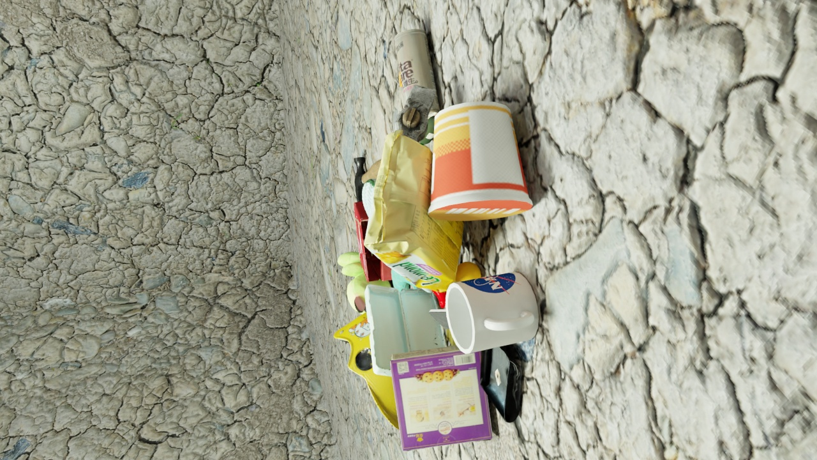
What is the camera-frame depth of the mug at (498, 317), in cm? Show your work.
Opposite edges: (447, 321), (538, 303)
Real size across the view ≈ 11.8 cm
Apparent size = √((538 - 447)² + (321 - 303)²) = 93 px
Focal length ≈ 590 px
Distance from the camera = focal length · real size / apparent size = 590 · 11.8 / 93 = 74.9 cm
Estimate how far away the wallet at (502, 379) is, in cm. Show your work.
Opposite edges: (508, 345), (508, 422)
Real size across the view ≈ 11.0 cm
Apparent size = 422 - 345 = 77 px
Distance from the camera = focal length · real size / apparent size = 590 · 11.0 / 77 = 84.3 cm
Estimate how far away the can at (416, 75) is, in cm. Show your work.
Opposite edges: (415, 29), (430, 110)
Real size across the view ≈ 13.4 cm
Apparent size = √((430 - 415)² + (110 - 29)²) = 82 px
Distance from the camera = focal length · real size / apparent size = 590 · 13.4 / 82 = 96.4 cm
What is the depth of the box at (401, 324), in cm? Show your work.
Opposite edges: (388, 287), (388, 376)
Real size across the view ≈ 15.6 cm
Apparent size = 376 - 287 = 89 px
Distance from the camera = focal length · real size / apparent size = 590 · 15.6 / 89 = 103.4 cm
